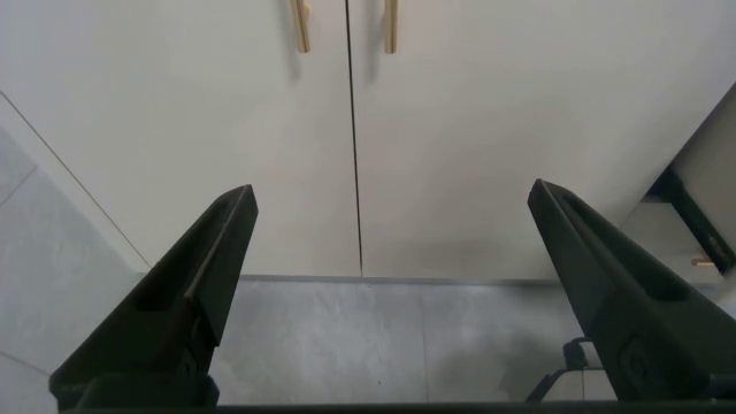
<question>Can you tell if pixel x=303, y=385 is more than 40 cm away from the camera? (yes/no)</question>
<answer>yes</answer>
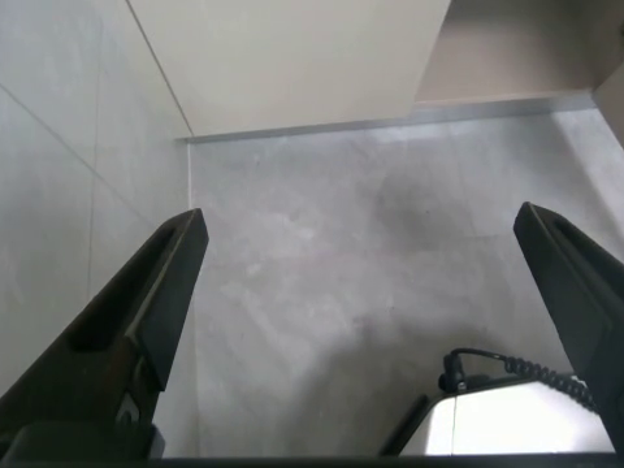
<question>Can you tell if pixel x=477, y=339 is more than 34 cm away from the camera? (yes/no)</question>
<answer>yes</answer>
